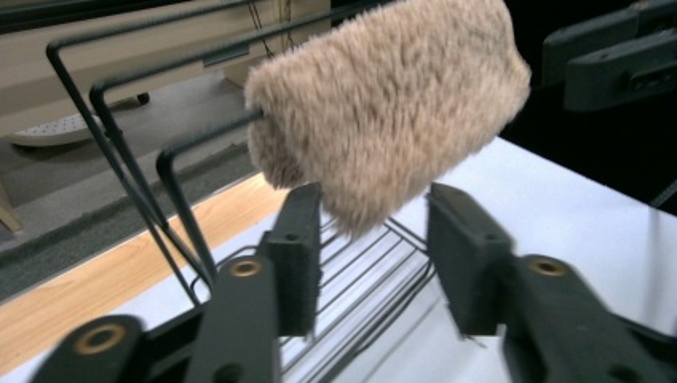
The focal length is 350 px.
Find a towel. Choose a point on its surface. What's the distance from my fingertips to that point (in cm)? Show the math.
Where the fingertips would meet: pixel (368, 214), depth ≈ 11.4 cm
Towel: pixel (391, 104), depth ≈ 12.8 cm
Ahead = object depth - fingertip depth = 12.8 - 11.4 = 1.4 cm
Right of the fingertips ≈ 1.0 cm
Down from the fingertips ≈ -4.0 cm
Distance = sqrt(ahead^2 + right^2 + down^2) = sqrt(1.4^2 + 1.0^2 + (-4.0)^2) = 4.4 cm
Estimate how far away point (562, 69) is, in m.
0.173
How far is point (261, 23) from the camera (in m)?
1.420
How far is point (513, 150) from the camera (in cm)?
54.6
